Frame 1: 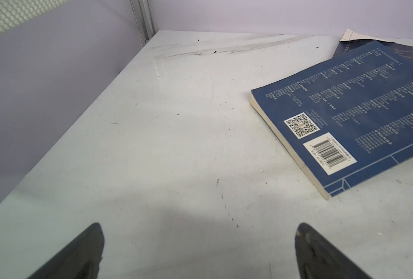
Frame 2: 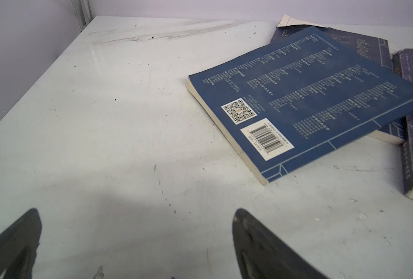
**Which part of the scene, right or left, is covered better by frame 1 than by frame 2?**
Left.

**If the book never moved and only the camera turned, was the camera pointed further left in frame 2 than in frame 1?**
No.

